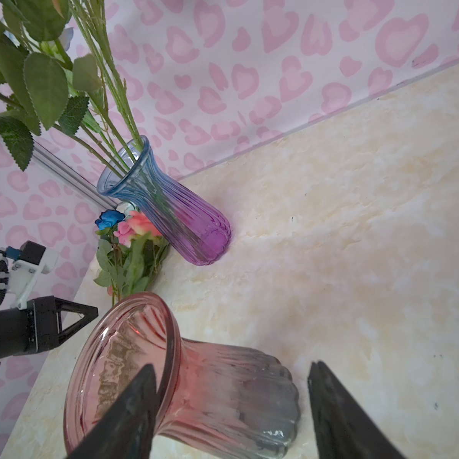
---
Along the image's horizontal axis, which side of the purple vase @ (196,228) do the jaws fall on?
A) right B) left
A
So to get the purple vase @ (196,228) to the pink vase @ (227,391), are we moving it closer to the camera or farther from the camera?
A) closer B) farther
A
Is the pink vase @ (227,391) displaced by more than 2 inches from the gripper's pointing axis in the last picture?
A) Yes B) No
A
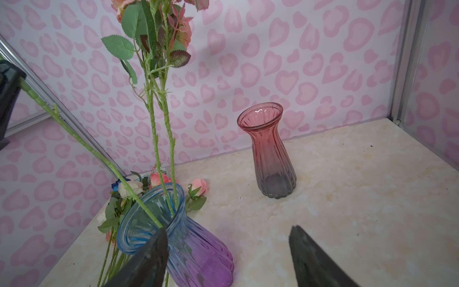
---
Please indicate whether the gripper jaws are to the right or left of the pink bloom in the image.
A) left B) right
B
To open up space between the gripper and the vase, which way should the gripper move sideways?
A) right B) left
B
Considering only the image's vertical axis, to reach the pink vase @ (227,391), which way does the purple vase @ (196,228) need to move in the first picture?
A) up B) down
B
